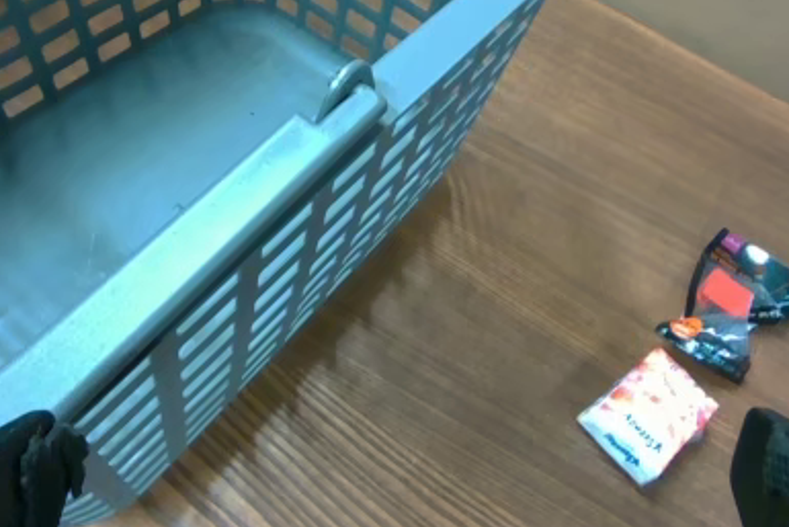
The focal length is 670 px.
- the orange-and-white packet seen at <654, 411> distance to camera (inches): 15.9
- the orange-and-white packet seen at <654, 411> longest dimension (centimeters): 7.2
